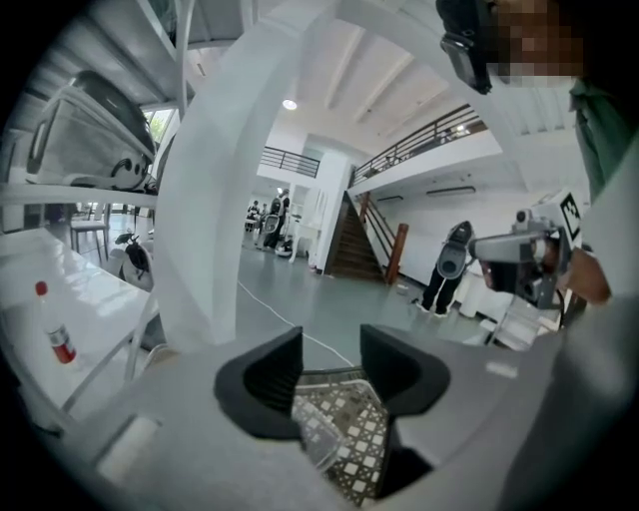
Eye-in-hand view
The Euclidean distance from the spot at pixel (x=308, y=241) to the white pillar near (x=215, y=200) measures 2.87 m.
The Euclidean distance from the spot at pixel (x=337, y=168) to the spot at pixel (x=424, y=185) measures 2.14 m.
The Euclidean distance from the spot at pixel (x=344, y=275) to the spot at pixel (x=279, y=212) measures 1.96 m.
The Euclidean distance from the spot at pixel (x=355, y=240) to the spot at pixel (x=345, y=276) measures 1.12 m.
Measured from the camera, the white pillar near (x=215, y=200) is 0.33 m away.
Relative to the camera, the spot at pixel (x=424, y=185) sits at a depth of 2.92 m.
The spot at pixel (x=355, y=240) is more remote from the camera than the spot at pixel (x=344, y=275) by 0.76 m.
